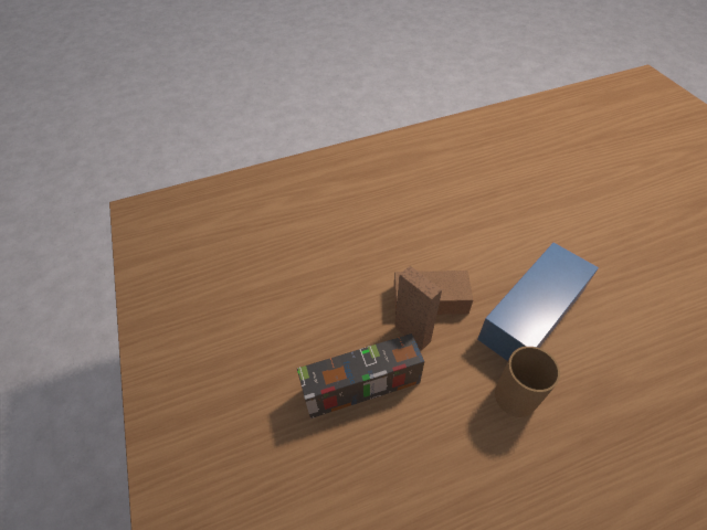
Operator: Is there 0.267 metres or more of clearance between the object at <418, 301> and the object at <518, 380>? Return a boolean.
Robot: false
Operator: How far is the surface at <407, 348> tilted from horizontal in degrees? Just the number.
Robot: 0
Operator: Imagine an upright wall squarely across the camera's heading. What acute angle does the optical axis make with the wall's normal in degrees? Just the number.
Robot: 52
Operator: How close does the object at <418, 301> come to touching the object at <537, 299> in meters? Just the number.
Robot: 0.088
